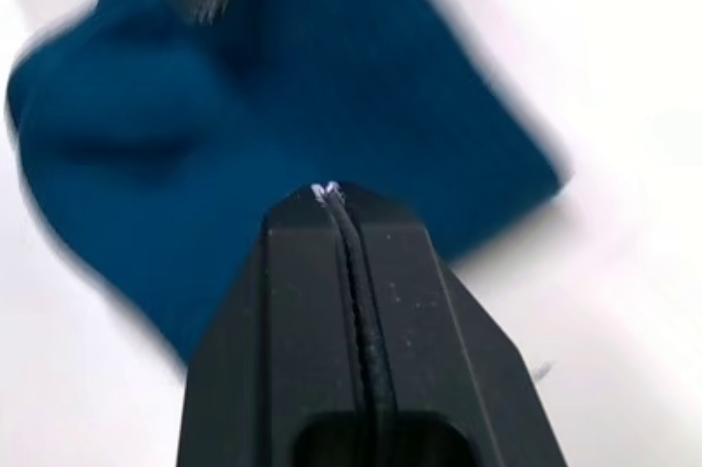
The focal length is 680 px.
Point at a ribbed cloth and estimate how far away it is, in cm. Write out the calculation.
Pixel: (164, 129)
Opposite edges: (82, 258), (428, 5)
Apparent span = √((428 - 82)² + (258 - 5)²) = 429 px
True span ≈ 9.4 cm
Depth = focal length × true span / apparent span = 680 × 9.4 / 429 = 14.9 cm
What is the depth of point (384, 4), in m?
0.156
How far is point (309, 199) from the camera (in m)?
0.086
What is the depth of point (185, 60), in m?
0.152
